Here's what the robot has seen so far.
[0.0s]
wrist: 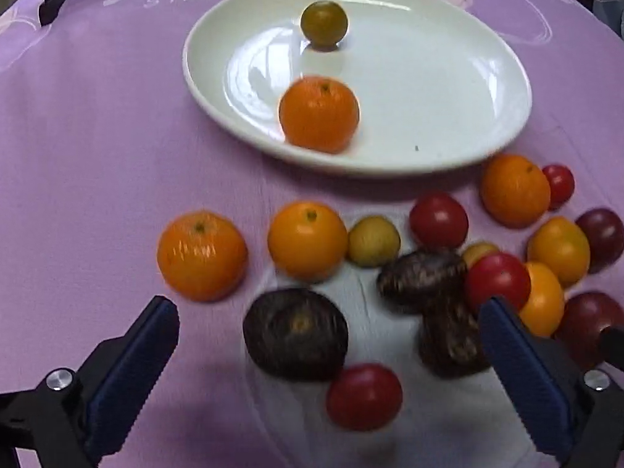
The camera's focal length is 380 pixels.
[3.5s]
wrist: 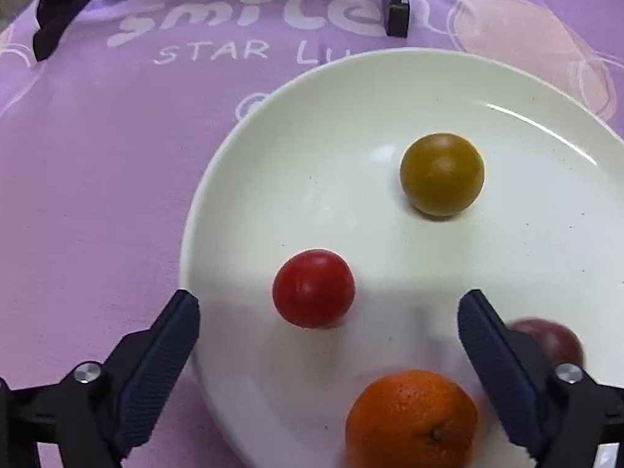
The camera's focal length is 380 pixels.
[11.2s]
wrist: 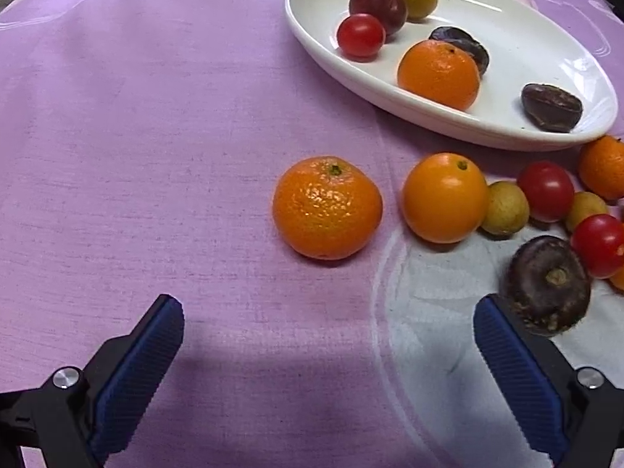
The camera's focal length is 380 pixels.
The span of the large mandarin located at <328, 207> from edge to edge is 4 centimeters.
